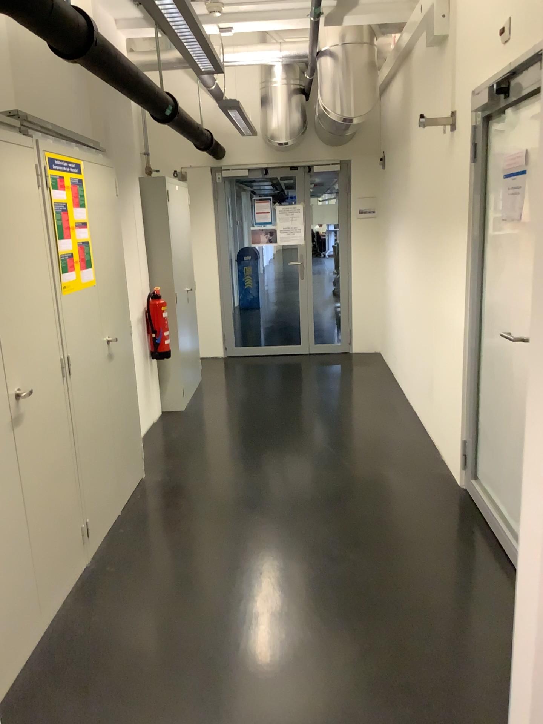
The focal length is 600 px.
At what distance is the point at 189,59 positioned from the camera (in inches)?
110

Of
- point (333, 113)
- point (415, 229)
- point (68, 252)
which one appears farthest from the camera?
point (333, 113)

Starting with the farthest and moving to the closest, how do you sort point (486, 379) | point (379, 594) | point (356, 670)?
point (486, 379)
point (379, 594)
point (356, 670)

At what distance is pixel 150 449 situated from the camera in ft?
13.7

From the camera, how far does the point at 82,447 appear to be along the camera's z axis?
2791 mm

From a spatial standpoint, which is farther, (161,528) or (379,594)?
(161,528)

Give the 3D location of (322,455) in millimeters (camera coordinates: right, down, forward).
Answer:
(346, 673, 4000)

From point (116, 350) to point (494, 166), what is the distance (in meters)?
2.18

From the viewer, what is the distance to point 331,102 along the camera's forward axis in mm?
4727

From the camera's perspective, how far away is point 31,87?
10.6 ft

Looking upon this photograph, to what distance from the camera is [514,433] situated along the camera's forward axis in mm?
2693

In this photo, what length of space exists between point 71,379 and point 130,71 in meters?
1.45

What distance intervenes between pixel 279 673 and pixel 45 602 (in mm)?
971

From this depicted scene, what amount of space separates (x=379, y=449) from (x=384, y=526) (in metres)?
1.03

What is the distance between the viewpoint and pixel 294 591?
2547 millimetres

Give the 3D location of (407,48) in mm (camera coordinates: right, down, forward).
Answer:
(882, -1970, 3879)

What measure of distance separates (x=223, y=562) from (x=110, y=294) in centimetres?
155

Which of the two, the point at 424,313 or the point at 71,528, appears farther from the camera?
the point at 424,313

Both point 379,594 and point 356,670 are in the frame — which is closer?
point 356,670

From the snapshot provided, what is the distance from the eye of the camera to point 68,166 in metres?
2.72

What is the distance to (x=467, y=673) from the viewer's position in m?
2.05

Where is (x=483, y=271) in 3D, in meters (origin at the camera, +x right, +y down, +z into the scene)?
(1.06, -0.41, 3.00)

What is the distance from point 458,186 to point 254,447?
7.04 ft
